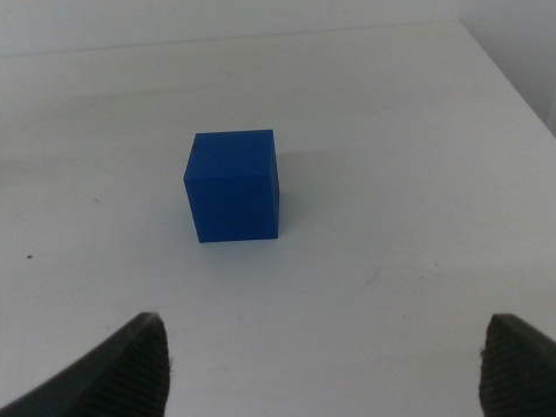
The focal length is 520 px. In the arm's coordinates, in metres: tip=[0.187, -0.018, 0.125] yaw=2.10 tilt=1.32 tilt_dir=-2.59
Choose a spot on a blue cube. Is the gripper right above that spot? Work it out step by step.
Blue cube: at (232, 184)
Where the gripper would land: below the image
Error right in the image ≈ -0.050 m
Error up in the image ≈ 0.178 m
Image right, in the arm's axes = (cos(yaw), sin(yaw)) = (cos(2.10), sin(2.10)) = (-0.505, 0.863)
Image up, in the arm's axes = (-sin(yaw), cos(yaw)) = (-0.863, -0.505)
Move = error right * image right + error up * image up = -0.050 * (-0.505, 0.863) + 0.178 * (-0.863, -0.505) = (-0.128, -0.133) m
Goal = tip + move = (0.187, -0.018) + (-0.128, -0.133) = (0.059, -0.151) m
Distance to move = sqrt((-0.128)^2 + (-0.133)^2) = 0.185 m
Lined up (within 0.02 m)? 0.185 >= 0.02, so no
